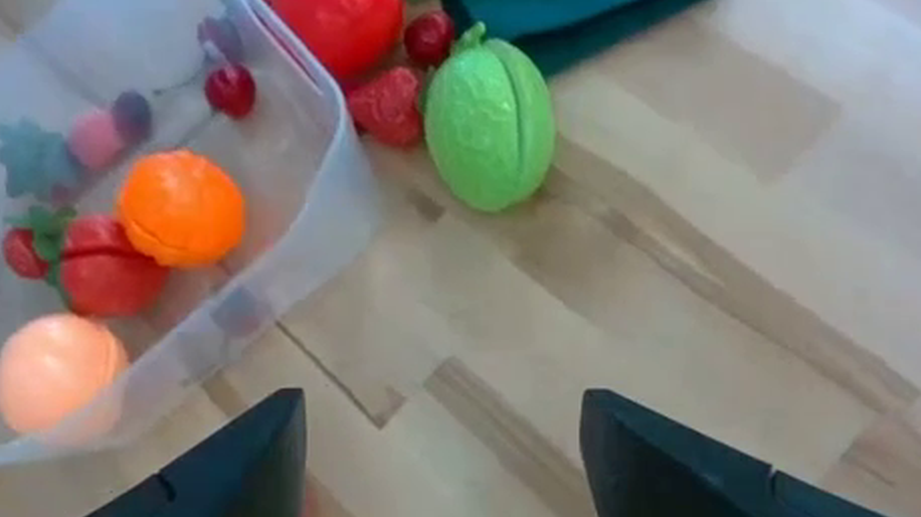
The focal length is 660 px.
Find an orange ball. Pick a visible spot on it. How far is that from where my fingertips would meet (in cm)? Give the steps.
Where the fingertips would meet: at (464, 418), depth ≈ 10.9 cm
Orange ball: at (181, 200), depth ≈ 26.2 cm
Forward = object depth − fingertip depth = 26.2 − 10.9 = 15.3 cm
Right of the fingertips ≈ -9.8 cm
Down from the fingertips ≈ -6.1 cm
Total distance = √(forward² + right² + down²) = √(15.3² + (-9.8)² + (-6.1)²) = 19.2 cm
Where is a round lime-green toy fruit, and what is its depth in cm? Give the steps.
Pixel: (489, 115)
Edges: (449, 183), (534, 66)
Size in the image = √((534 − 449)² + (183 − 66)²) = 145 px
Physical size ≈ 5.5 cm
Depth = focal length × physical size ÷ size in the image = 660 × 5.5 ÷ 145 = 25.0 cm
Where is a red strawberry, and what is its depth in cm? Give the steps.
Pixel: (387, 97)
Edges: (385, 71), (385, 141)
Size in the image = 141 − 71 = 70 px
Physical size ≈ 2.9 cm
Depth = focal length × physical size ÷ size in the image = 660 × 2.9 ÷ 70 = 27.3 cm
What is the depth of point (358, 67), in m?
0.289
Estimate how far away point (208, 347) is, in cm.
27.1
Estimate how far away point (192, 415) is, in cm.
28.9
